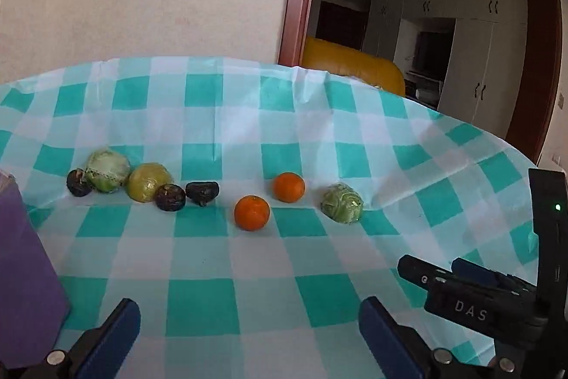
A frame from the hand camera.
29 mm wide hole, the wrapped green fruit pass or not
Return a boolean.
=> False
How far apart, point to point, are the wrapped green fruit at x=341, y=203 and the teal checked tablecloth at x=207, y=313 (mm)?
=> 210 mm.
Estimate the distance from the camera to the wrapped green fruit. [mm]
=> 315 mm.
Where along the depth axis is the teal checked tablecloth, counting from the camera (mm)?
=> 200 mm.
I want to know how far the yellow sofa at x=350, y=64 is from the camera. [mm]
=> 1142 mm.
